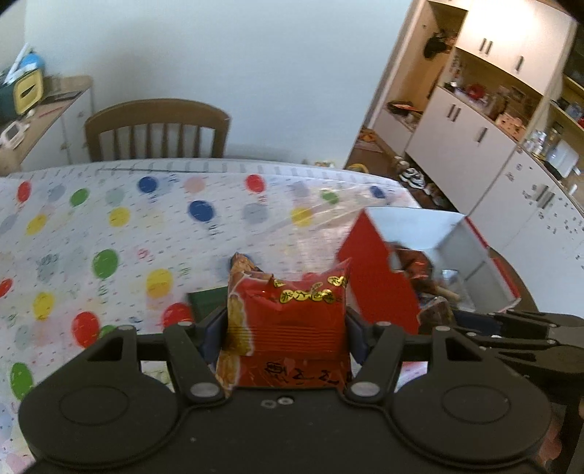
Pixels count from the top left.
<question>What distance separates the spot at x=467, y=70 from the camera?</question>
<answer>168.5 cm</answer>
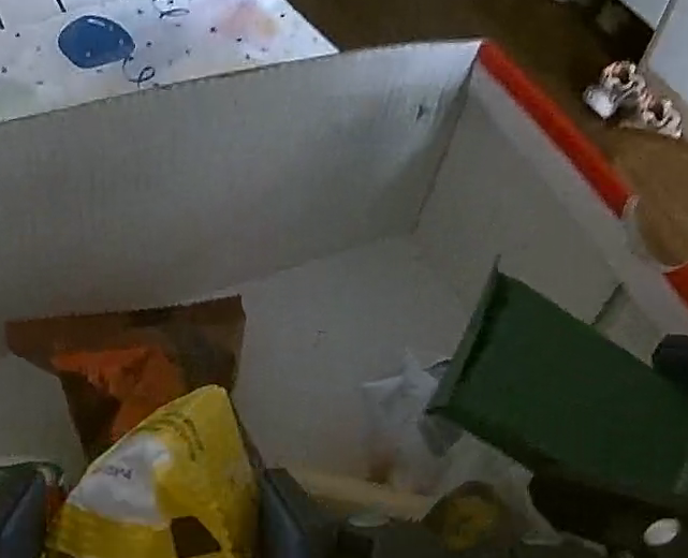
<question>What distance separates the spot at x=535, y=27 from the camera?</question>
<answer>201.8 cm</answer>
